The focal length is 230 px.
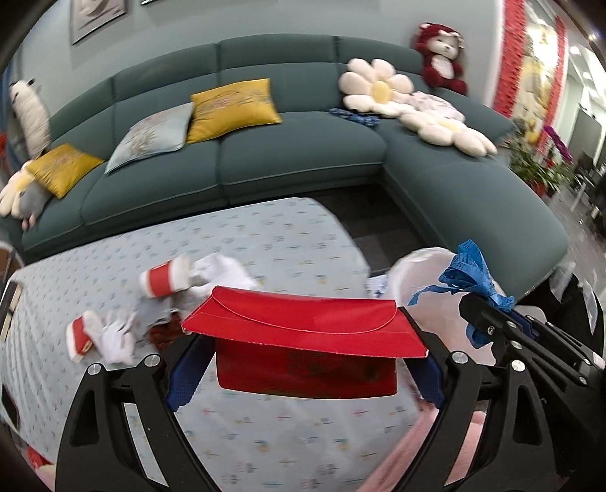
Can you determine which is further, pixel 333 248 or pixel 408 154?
pixel 408 154

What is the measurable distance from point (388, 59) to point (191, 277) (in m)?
1.67

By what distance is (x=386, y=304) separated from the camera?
0.10 meters

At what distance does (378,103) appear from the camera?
1149 mm

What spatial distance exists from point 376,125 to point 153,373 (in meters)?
1.20

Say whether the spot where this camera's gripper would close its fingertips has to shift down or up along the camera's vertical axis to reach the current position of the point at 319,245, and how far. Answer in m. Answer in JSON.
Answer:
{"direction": "up", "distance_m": 0.037}

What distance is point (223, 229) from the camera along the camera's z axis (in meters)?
0.45

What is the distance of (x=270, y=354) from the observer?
0.312ft

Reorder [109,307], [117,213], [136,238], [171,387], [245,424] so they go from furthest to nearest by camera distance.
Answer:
[117,213], [136,238], [109,307], [245,424], [171,387]

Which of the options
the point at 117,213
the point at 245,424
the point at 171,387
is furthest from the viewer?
the point at 117,213

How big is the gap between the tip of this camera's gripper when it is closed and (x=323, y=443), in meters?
0.22

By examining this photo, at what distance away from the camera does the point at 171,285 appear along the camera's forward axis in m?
0.32

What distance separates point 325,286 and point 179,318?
0.23 meters

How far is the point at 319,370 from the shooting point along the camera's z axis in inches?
3.67

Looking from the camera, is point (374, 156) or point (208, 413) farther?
point (374, 156)

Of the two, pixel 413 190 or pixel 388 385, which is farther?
pixel 413 190

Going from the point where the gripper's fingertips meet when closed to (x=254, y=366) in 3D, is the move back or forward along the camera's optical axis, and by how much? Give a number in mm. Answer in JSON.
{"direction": "back", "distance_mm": 37}

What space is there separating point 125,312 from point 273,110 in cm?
96.5

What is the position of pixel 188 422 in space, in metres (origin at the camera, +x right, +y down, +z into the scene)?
(-0.151, 0.231, 0.211)

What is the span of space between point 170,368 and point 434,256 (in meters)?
0.41

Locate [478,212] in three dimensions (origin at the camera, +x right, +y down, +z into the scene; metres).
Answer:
(0.521, -0.099, 0.552)

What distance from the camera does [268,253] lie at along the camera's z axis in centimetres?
40.8

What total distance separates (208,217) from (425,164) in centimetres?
73.9

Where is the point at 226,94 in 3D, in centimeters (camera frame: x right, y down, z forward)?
(-36.8, -72.1, 89.9)

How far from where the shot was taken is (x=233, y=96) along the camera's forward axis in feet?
2.92

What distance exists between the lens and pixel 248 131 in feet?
2.89

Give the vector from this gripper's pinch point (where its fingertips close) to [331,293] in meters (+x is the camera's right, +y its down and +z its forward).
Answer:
(0.043, 0.037, 0.221)
